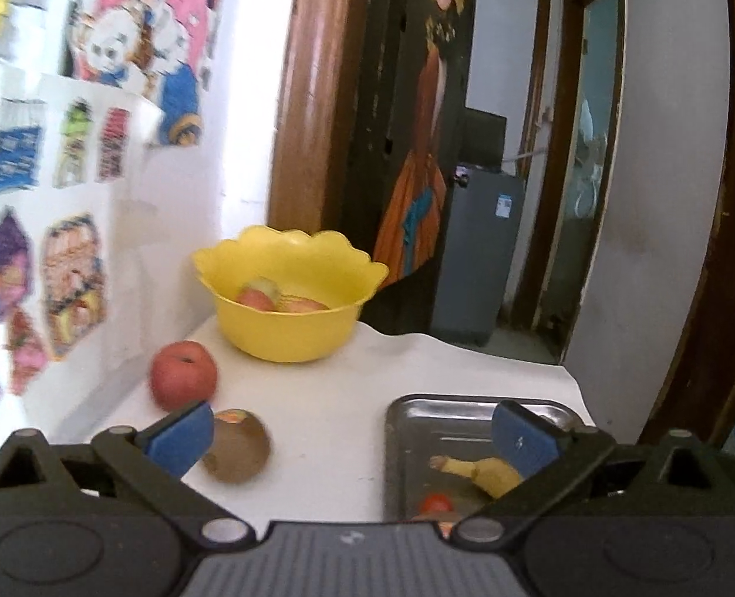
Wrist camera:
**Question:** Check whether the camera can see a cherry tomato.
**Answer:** yes

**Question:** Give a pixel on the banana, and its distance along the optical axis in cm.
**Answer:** (484,470), 32 cm

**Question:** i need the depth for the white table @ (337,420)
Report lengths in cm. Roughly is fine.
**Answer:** 40 cm

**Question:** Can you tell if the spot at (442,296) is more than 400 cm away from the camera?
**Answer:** no

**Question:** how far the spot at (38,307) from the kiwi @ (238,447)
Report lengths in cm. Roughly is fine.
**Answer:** 18 cm

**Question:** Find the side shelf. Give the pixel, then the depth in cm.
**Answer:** I don't see the side shelf anywhere in the frame.

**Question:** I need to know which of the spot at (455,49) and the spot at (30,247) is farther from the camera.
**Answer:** the spot at (455,49)

